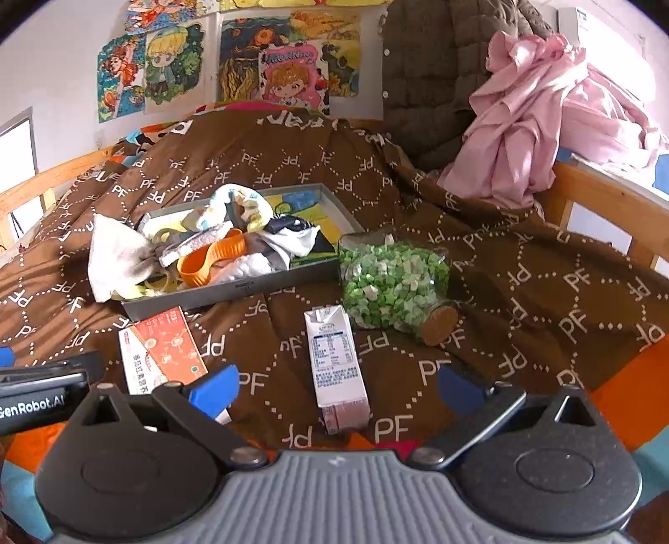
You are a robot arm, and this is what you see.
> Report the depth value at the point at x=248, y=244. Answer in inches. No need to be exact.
~16 in
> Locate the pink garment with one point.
x=535, y=117
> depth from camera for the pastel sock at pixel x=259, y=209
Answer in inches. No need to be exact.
~15 in
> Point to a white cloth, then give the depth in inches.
x=117, y=260, 14 in
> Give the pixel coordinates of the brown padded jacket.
x=431, y=80
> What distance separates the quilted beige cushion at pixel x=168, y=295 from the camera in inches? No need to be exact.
This image doesn't seem to have a quilted beige cushion in it.
